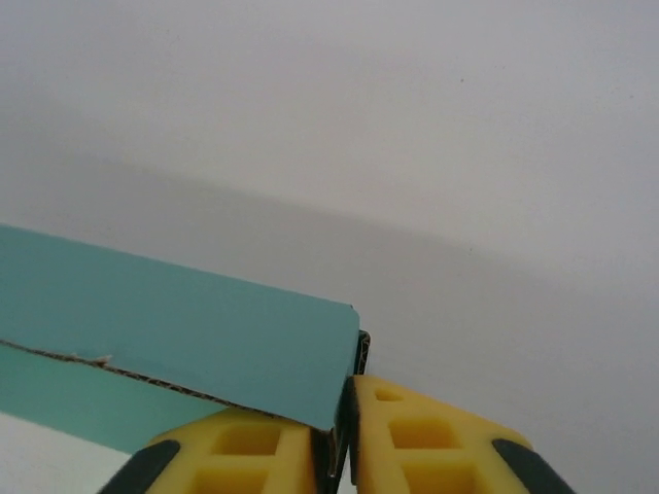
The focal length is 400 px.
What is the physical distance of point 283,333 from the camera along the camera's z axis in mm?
81

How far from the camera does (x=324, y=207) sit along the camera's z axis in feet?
0.753

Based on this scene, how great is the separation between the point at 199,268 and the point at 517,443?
0.623 ft

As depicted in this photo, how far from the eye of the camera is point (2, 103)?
28.2 centimetres

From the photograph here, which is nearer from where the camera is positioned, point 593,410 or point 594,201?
point 593,410

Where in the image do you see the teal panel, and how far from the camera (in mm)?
(185, 329), 81 mm

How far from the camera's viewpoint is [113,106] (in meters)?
0.271

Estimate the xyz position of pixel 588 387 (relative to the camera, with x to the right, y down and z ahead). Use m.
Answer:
(0.119, 0.065, 0.184)

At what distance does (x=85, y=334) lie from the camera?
8.0 centimetres

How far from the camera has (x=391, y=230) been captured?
0.726 feet

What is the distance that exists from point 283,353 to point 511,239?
17.3cm

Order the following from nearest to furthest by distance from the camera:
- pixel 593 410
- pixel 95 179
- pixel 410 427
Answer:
pixel 410 427
pixel 593 410
pixel 95 179

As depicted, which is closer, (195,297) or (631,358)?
(195,297)

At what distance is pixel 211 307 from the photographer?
0.085 meters

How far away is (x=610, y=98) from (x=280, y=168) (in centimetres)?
20.3

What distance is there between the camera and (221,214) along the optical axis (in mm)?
233

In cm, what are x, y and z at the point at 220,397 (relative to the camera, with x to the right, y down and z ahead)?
(-2.0, 2.7, 7.2)

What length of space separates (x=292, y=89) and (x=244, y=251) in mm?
116

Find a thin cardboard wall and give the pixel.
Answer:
(358, 356)
